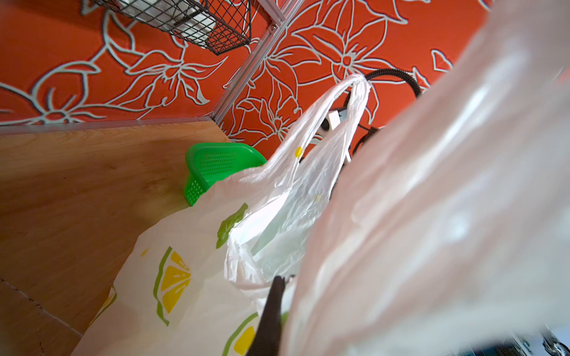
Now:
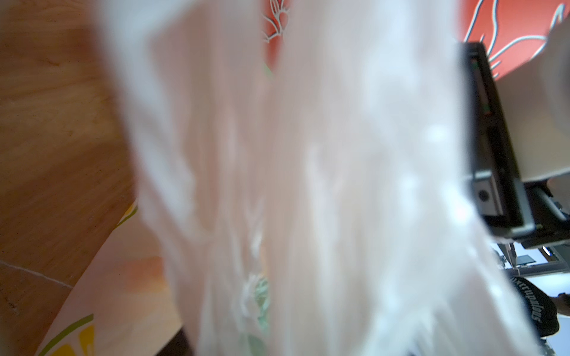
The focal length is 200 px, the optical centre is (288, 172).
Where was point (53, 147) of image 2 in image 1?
[96, 225]
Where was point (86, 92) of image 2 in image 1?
[126, 184]
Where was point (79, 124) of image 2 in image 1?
[117, 207]
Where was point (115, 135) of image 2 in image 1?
[140, 214]
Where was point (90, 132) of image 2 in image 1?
[123, 212]
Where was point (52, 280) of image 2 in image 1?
[72, 333]
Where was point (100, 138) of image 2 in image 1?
[129, 217]
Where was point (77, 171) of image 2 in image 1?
[109, 242]
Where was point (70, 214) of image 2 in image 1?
[96, 276]
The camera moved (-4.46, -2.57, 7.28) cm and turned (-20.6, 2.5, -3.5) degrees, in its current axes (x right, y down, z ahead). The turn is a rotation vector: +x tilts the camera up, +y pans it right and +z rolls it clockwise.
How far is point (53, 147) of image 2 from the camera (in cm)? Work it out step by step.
Same point in image 1: (96, 225)
Lens distortion: small
With the camera's turn undone = (96, 225) rotated by (20.6, -2.5, 3.5) degrees = (82, 140)
Disparity in x = 82 - 53 = 29 px
Pixels from centre = 82 - 288 = -206 px
Depth = (focal length * move right - pixels from centre * move ahead) / disparity = (200 * (-4.46) - (-206) * 7.28) / 29 = (-892 - (-1499.68)) / 29 = 607.68 / 29 = 21.0 cm
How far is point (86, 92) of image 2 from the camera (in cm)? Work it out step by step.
Same point in image 1: (126, 184)
Lens distortion: small
With the camera's turn undone = (126, 184) rotated by (20.6, -2.5, 3.5) degrees = (103, 98)
Disparity in x = 103 - 86 = 17 px
Pixels from centre = 103 - 288 = -185 px
Depth = (focal length * move right - pixels from centre * move ahead) / disparity = (200 * (-4.46) - (-185) * 7.28) / 17 = (-892 - (-1346.8)) / 17 = 454.8 / 17 = 26.8 cm
